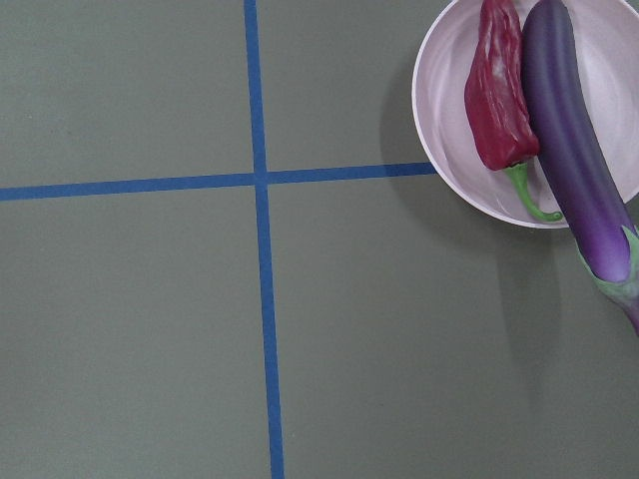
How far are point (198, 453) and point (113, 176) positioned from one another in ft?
0.750

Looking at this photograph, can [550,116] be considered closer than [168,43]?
Yes

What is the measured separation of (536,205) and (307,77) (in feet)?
0.683

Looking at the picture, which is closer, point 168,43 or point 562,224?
point 562,224

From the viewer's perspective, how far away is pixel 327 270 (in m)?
0.367

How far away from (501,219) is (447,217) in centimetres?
4.4

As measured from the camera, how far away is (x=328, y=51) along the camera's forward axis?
14.85 inches

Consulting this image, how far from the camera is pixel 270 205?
37.0cm

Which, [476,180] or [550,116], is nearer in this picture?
[550,116]

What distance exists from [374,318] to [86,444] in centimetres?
24.5

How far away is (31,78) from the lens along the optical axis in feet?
1.235

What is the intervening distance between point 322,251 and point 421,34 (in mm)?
195

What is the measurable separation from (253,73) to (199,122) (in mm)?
59

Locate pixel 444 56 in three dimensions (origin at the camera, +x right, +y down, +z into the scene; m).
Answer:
(0.098, -0.146, 0.364)

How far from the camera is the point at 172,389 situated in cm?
36.1

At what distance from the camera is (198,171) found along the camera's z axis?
372 millimetres

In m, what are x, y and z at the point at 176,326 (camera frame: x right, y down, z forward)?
(-0.112, 0.067, 0.364)

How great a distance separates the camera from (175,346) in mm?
363

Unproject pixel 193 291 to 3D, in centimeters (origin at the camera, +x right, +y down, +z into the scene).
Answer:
(-10.0, 4.0, 36.6)

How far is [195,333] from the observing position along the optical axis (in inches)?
14.31

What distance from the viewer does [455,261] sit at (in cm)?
36.7
